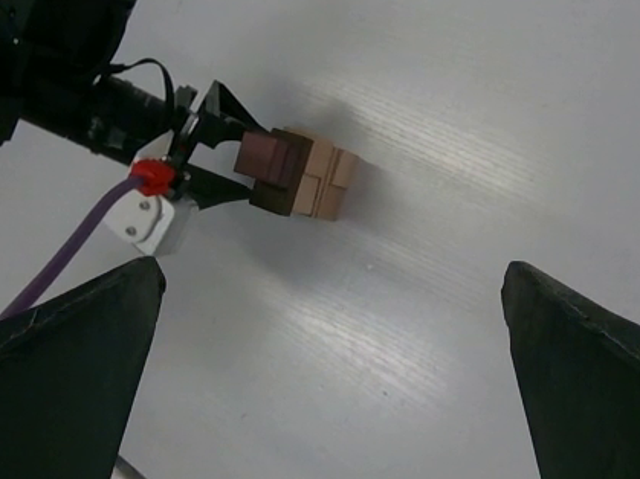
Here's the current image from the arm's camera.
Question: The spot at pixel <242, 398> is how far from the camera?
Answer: Depth: 0.549 m.

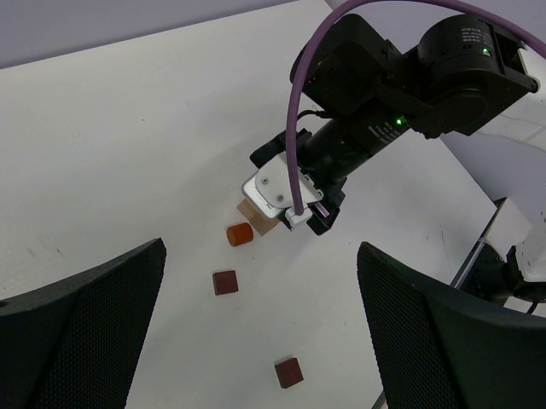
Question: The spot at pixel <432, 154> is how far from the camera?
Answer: Depth: 0.786 m.

